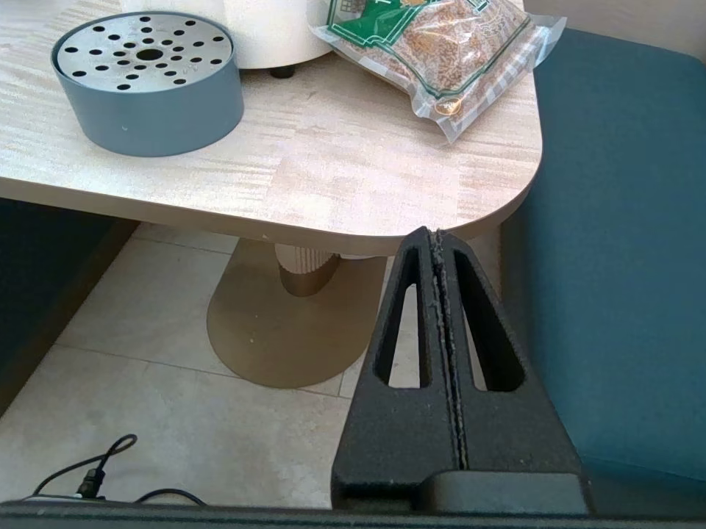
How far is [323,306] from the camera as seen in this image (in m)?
1.10

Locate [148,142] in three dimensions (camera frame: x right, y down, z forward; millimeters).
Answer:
(-140, -85, 339)

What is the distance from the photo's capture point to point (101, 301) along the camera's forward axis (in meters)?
1.10

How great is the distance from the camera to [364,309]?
3.589 ft

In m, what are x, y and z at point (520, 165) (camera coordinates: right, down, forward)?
(0.136, -0.080, 0.373)

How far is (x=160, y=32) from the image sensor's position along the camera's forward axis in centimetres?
36.6

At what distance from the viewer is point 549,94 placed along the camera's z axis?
3.448ft

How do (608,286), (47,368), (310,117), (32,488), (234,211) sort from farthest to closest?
(47,368) → (32,488) → (608,286) → (310,117) → (234,211)

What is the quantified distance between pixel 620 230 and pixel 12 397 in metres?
1.16

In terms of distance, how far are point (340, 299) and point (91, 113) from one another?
82.0 centimetres

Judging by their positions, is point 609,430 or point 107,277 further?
point 107,277

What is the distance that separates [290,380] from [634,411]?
2.106ft

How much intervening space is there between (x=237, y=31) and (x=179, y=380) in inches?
30.52

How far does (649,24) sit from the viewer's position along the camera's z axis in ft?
4.40

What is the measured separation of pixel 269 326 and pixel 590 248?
0.68 m

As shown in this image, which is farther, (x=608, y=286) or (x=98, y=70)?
(x=608, y=286)

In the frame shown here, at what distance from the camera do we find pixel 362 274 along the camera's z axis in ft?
3.80

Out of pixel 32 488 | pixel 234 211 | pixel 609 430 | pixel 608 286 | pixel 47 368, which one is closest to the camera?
pixel 234 211

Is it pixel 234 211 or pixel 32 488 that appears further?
pixel 32 488

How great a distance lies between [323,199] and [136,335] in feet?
2.83

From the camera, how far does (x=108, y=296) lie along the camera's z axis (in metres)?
1.11

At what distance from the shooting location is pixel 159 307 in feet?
3.59

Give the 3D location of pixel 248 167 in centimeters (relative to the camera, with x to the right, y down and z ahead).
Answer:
(-7.4, -7.0, 35.0)
